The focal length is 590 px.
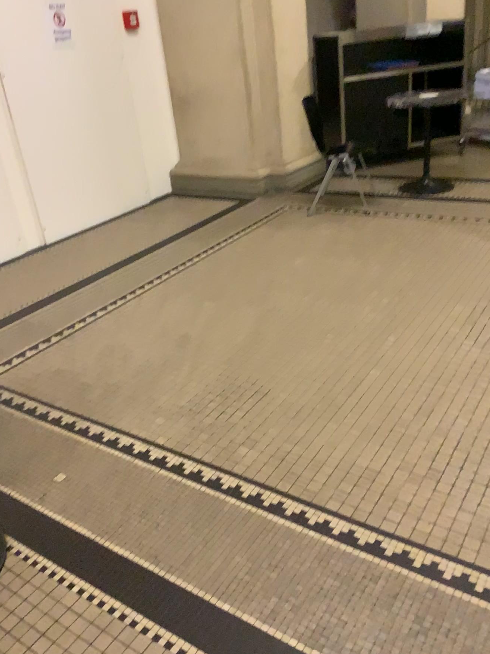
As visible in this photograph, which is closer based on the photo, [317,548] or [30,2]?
[317,548]

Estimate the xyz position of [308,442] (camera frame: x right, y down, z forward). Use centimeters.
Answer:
(23, 41, 213)

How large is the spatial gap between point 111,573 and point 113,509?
26 centimetres

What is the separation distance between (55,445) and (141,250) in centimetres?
224

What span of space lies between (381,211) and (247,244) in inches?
44.7

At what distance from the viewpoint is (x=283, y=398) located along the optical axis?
7.87 feet

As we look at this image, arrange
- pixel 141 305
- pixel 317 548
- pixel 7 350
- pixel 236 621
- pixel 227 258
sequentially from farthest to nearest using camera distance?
pixel 227 258 > pixel 141 305 > pixel 7 350 > pixel 317 548 > pixel 236 621

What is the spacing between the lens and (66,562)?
1753mm

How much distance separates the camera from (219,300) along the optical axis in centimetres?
334

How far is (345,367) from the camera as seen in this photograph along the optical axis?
2.56 metres

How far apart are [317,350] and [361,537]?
1115 millimetres

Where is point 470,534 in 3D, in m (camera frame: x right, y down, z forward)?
(0.63, 0.58, 1.68)

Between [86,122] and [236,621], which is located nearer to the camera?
[236,621]

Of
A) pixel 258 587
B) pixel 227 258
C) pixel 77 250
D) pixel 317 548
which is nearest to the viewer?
pixel 258 587

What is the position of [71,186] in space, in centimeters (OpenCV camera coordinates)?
(-139, -113, 470)

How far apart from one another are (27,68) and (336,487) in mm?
3753

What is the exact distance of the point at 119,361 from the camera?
2.82 m

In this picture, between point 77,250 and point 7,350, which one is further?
point 77,250

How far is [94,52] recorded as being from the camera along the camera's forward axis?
4.66m

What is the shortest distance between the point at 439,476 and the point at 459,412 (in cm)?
36

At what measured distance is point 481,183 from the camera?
16.1 feet

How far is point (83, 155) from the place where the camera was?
15.6ft

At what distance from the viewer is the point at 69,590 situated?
1666 mm
